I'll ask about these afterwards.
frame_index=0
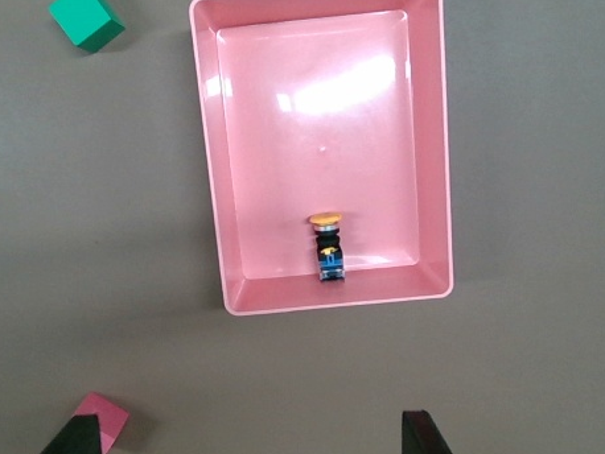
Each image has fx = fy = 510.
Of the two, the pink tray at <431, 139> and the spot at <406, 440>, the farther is the pink tray at <431, 139>.
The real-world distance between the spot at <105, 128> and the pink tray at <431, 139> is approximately 37.5 centimetres.
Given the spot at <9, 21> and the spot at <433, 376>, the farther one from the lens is the spot at <433, 376>.
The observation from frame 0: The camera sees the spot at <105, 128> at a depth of 59.8 centimetres.
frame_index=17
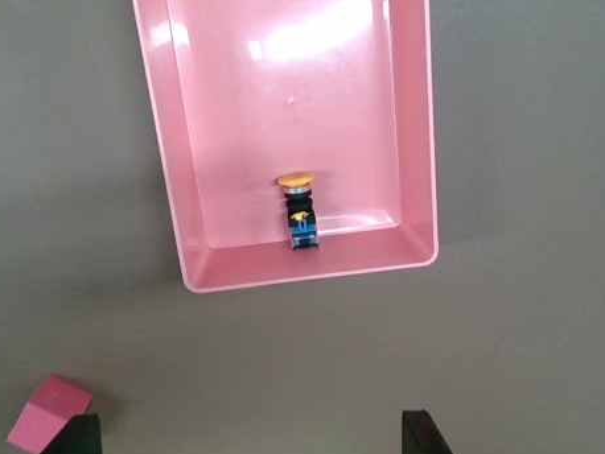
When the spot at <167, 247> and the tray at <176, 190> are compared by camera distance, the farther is the spot at <167, 247>.
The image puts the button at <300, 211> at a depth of 53.1 centimetres.
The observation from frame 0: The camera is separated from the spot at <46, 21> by 57.5 centimetres.
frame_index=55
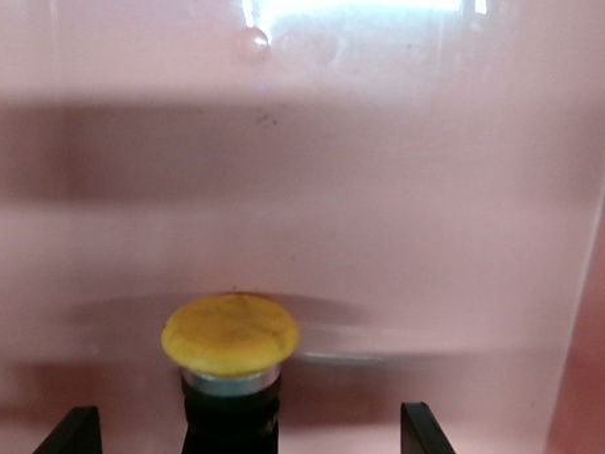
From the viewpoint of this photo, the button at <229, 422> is 13.9 centimetres away.
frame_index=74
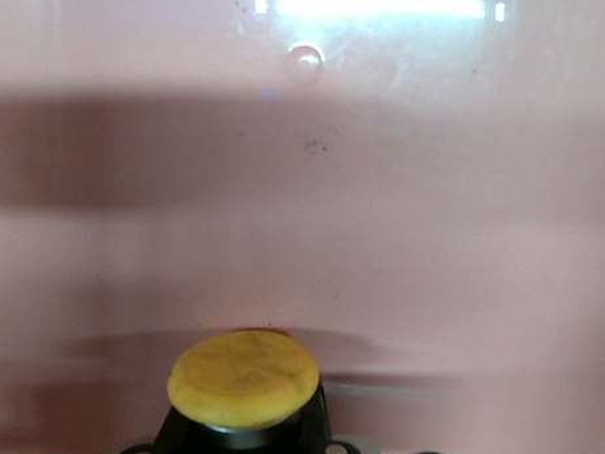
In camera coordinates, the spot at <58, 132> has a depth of 13.2 centimetres.
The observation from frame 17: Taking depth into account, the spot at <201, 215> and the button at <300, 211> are 11.3 centimetres apart.
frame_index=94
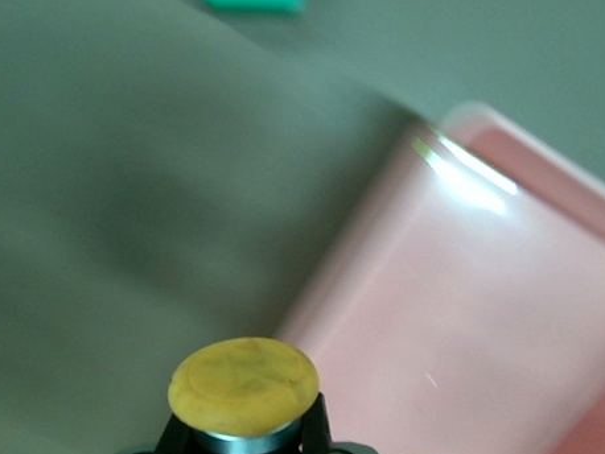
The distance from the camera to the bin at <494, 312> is 35.8 centimetres.
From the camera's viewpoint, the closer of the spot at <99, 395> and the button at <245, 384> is the button at <245, 384>.
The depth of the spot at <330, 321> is 35.7 centimetres.
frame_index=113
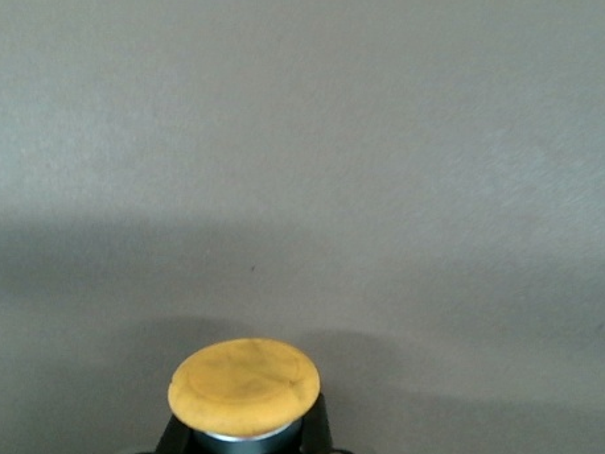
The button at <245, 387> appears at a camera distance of 13.4 centimetres.
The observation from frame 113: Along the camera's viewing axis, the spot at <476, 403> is 19.1 centimetres out.
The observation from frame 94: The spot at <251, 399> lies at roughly 12.2 centimetres from the camera.
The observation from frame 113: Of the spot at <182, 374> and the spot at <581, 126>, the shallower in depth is the spot at <182, 374>.
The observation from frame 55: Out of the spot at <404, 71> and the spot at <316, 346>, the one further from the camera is the spot at <316, 346>.
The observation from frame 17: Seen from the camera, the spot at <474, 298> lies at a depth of 61.1 centimetres.
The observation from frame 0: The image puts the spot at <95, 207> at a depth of 61.5 centimetres.
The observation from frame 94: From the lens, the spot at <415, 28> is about 31.4 centimetres away.
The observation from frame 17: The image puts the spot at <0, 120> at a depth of 52.2 centimetres.
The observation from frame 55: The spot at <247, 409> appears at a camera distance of 13.9 centimetres.
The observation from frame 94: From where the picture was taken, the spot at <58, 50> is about 31.1 centimetres away.
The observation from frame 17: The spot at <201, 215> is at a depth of 56.1 centimetres.
